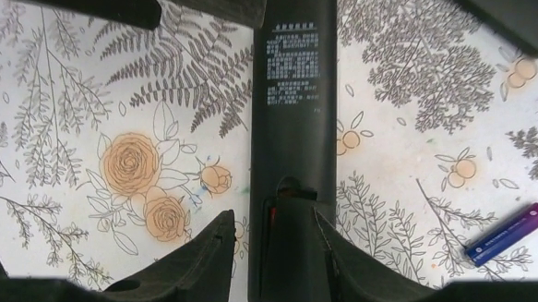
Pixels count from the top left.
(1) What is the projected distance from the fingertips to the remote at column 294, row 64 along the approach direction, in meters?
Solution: Along the gripper's pointing direction, the remote at column 294, row 64 lies ahead of the fingertips by 0.09m.
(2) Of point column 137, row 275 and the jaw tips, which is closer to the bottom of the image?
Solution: Point column 137, row 275 is closer to the bottom edge than the jaw tips.
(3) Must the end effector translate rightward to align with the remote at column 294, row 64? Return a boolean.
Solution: true
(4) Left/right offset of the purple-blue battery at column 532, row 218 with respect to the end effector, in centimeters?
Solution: The off-center distance of the purple-blue battery at column 532, row 218 from the gripper centerline is 13cm right.
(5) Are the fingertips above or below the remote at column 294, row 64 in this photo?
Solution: In the photo, the fingertips are below the remote at column 294, row 64.
